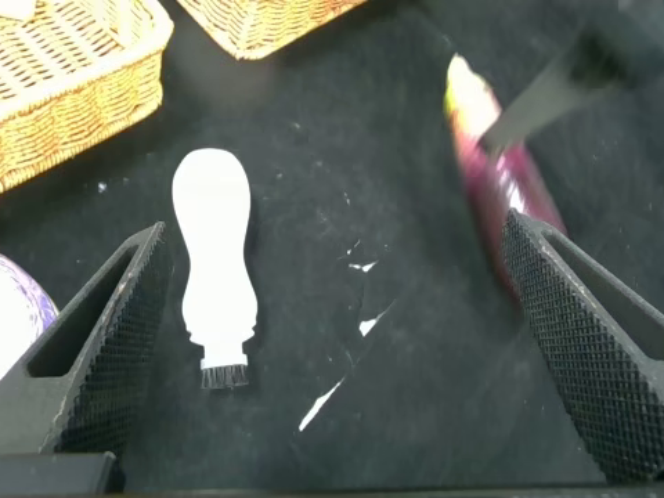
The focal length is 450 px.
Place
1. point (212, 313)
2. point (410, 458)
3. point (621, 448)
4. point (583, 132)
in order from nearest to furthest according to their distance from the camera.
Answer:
point (621, 448) → point (212, 313) → point (410, 458) → point (583, 132)

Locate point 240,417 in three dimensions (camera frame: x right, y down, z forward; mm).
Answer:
(-53, 96, 253)

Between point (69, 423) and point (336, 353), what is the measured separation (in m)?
0.232

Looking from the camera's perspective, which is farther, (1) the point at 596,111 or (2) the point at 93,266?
(1) the point at 596,111

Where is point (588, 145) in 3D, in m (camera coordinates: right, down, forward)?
(0.275, -0.111, 0.499)

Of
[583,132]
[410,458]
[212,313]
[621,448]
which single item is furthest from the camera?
[583,132]

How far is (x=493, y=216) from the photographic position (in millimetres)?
274

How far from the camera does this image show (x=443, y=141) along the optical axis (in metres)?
0.411

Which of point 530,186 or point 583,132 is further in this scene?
point 583,132

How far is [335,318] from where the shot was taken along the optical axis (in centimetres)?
30.0

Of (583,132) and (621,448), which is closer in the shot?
(621,448)

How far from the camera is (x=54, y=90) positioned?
223 millimetres

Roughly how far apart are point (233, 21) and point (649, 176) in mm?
478

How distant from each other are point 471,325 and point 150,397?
0.755 feet

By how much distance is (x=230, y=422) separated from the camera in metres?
0.250

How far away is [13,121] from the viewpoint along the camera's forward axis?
21.8cm

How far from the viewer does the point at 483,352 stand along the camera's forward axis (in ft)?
1.110

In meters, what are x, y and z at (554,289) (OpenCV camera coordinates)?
(0.048, 0.009, 0.101)

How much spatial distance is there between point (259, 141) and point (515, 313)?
24.2 centimetres

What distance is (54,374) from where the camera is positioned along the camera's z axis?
7.6cm

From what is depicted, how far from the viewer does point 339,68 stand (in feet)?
1.295

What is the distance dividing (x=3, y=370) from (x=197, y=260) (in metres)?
0.137

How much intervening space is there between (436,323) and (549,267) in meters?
0.237
